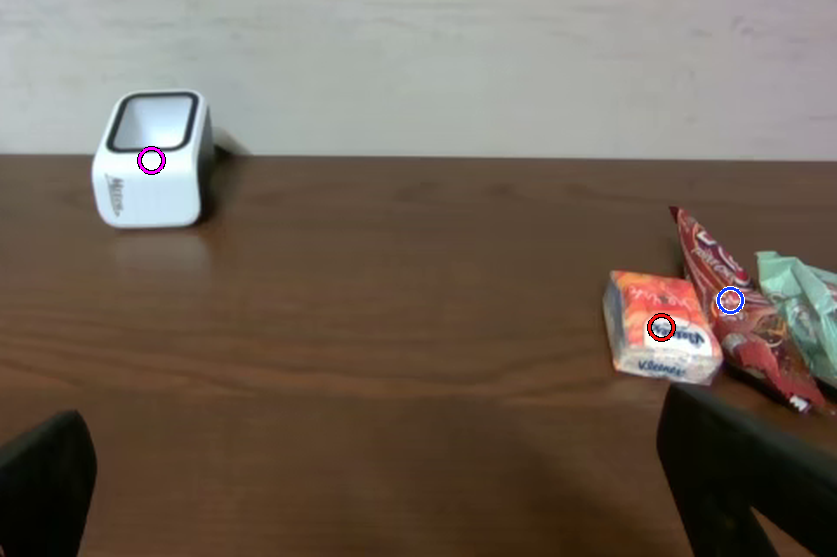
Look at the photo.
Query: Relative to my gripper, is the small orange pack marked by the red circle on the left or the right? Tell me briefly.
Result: Right, judging by the image.
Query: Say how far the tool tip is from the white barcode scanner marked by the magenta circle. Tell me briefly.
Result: Around 42.0 centimetres to the white barcode scanner marked by the magenta circle.
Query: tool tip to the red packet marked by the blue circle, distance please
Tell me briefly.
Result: 36.4 centimetres.
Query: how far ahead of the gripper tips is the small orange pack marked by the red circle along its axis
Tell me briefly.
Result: 20.5 centimetres along the approach axis.
